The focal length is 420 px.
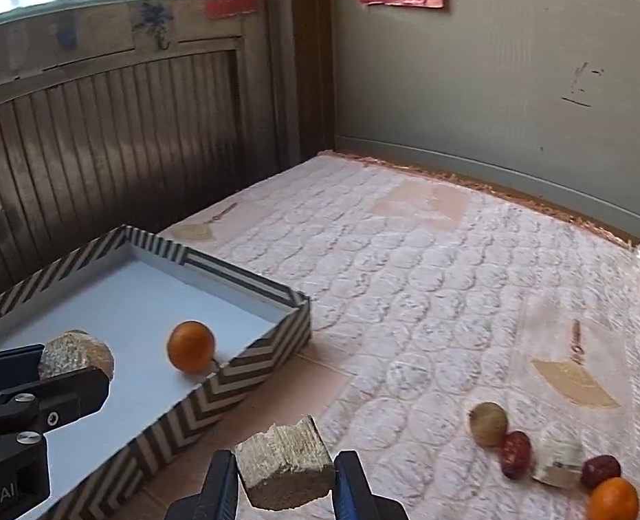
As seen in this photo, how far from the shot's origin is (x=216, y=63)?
2.025 feet

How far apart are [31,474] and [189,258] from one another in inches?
10.49

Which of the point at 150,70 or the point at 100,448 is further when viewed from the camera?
the point at 150,70

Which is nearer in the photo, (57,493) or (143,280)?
(57,493)

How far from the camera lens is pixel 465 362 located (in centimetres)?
27.2

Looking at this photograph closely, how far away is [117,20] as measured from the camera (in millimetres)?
434

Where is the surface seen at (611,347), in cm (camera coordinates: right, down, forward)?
(25.1, 5.7, 29.5)

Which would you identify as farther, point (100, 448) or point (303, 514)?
point (100, 448)

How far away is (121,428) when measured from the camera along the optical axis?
0.706 feet

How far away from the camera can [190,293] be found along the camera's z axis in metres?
0.34

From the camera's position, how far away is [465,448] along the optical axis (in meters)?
0.21

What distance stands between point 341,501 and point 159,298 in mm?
277

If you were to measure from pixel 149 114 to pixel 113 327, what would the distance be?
1.169 ft

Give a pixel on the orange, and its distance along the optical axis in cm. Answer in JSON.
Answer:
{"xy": [192, 347], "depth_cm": 24.4}

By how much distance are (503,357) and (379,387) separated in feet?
0.33

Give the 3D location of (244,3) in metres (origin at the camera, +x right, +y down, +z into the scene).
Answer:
(-0.110, -0.445, 0.620)

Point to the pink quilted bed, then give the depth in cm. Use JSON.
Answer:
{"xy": [412, 296], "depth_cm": 34.1}

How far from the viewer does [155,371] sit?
25.8 centimetres

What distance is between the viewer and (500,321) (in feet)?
1.03
